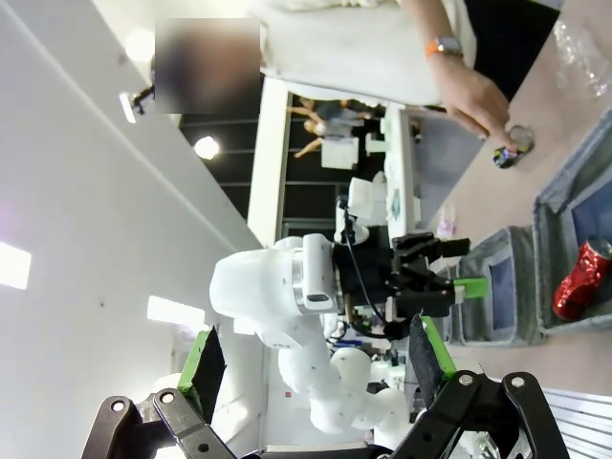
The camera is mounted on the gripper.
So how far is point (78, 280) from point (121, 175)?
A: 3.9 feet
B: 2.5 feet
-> B
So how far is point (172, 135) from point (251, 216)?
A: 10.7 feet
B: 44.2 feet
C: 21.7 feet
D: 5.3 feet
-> A
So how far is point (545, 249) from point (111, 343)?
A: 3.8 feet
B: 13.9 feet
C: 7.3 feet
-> C
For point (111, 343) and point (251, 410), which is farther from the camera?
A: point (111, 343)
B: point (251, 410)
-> B
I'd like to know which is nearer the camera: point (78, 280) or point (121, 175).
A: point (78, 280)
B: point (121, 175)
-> A
